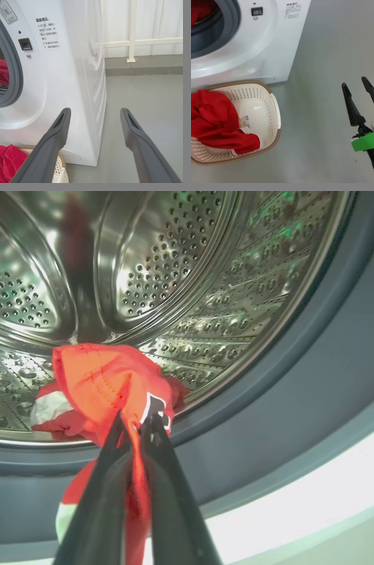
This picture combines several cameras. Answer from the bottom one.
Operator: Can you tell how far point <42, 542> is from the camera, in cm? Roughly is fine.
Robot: 16 cm
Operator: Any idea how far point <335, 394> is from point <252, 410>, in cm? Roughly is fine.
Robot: 5 cm
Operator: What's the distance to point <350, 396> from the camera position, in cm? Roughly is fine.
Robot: 13 cm
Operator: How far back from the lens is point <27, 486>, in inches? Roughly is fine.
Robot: 7 in
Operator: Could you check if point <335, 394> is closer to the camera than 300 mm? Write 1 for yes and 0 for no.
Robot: 1
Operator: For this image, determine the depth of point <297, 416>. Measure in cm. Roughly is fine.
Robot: 15 cm
